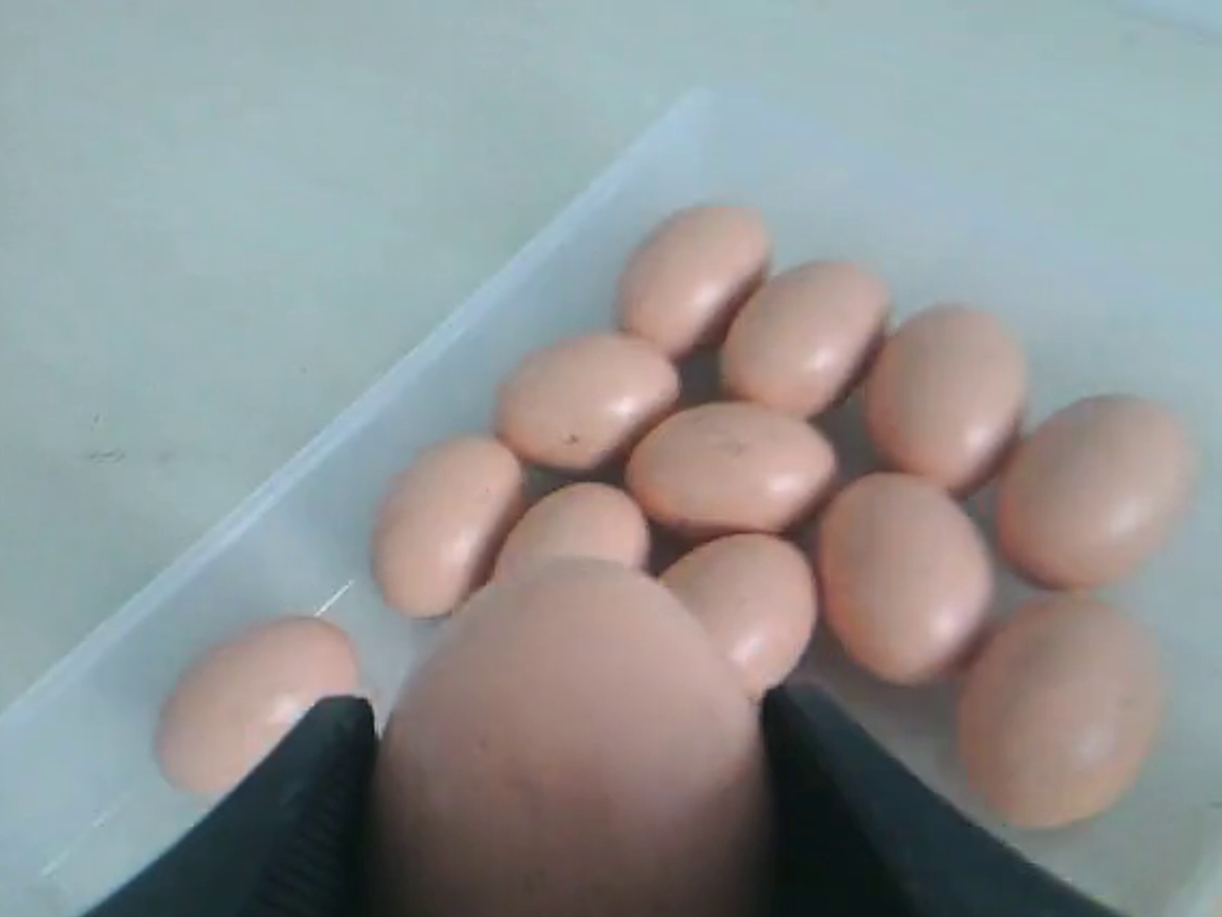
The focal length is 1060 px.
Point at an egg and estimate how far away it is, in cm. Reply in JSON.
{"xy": [571, 840], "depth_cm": 9.1}
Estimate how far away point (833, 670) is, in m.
0.30
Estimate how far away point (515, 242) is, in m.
0.40
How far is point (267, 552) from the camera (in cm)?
30.9
